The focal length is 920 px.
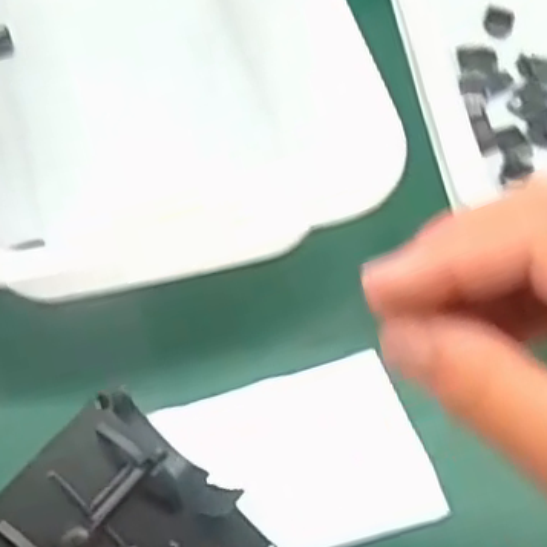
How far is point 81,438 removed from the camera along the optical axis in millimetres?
254

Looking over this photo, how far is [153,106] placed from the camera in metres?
0.434

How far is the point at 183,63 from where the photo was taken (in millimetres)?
449

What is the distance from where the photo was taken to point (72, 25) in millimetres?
457

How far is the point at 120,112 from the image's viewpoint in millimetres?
432

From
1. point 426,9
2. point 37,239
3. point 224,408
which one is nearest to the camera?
point 224,408

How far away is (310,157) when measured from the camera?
1.359 feet

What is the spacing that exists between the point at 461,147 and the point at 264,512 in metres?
0.196

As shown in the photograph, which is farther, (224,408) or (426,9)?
(426,9)

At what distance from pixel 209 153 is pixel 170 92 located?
4.0 centimetres

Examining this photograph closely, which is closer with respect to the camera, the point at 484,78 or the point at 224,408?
the point at 224,408

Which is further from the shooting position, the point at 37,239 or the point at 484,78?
the point at 484,78

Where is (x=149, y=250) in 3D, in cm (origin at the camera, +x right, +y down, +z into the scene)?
(-5.2, -0.9, 38.1)

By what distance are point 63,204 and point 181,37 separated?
0.112m

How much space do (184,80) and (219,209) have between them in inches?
3.06

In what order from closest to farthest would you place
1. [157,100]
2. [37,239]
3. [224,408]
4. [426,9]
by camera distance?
[224,408] < [37,239] < [157,100] < [426,9]

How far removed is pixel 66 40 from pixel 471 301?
293 mm

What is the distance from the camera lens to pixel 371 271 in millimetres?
237

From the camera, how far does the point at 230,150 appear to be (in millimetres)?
421

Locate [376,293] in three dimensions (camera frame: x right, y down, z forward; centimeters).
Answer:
(2.5, 0.6, 23.7)

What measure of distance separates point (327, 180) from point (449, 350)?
18.3 centimetres

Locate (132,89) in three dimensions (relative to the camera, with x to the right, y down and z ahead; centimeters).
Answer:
(-6.7, -8.6, 43.9)

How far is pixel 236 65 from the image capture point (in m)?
0.446
